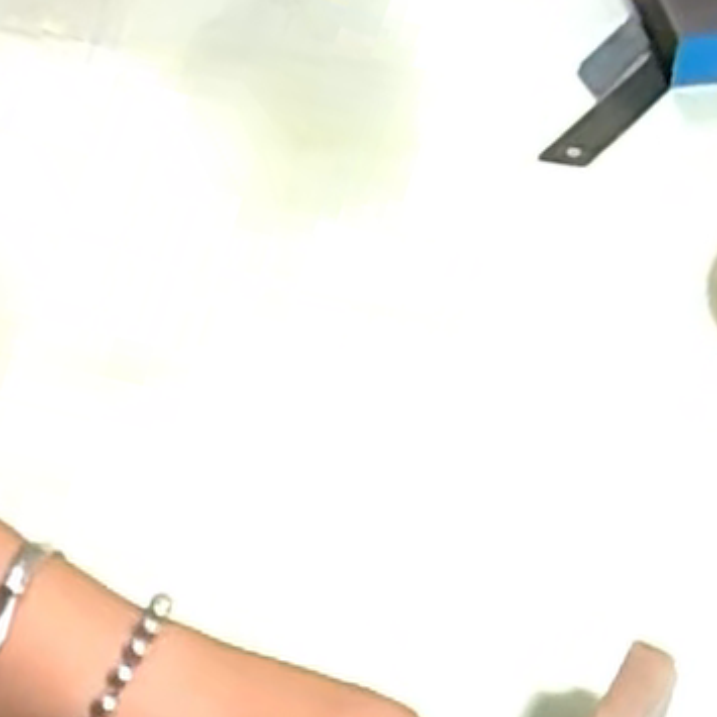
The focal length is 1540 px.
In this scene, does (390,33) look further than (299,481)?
Yes

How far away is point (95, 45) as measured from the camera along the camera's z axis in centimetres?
62.2

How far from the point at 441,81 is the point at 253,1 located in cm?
9.1

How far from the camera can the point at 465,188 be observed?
57.6 centimetres

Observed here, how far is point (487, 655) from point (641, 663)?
0.129 m

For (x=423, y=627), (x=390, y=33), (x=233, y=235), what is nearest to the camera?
(x=423, y=627)

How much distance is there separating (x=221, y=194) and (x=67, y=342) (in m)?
0.089

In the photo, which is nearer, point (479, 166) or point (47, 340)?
point (47, 340)

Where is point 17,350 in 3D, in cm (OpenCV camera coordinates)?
(-11.2, -0.3, 52.0)

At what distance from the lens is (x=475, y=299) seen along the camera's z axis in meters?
0.546

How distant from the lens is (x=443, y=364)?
0.535 meters

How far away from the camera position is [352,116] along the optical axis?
60.2cm

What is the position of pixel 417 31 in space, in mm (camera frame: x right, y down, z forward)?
(25, -136, 639)

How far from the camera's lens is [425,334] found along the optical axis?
53.8 cm

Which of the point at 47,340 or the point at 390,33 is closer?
the point at 47,340

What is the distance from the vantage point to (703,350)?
0.520 meters

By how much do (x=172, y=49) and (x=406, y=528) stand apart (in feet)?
0.742

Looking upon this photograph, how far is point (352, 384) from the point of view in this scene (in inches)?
20.95

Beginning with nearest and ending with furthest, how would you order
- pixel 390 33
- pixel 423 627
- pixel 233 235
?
pixel 423 627
pixel 233 235
pixel 390 33

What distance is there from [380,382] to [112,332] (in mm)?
92

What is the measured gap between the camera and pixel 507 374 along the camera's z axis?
0.532 meters

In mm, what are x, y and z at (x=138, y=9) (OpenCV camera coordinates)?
(-87, -139, 628)
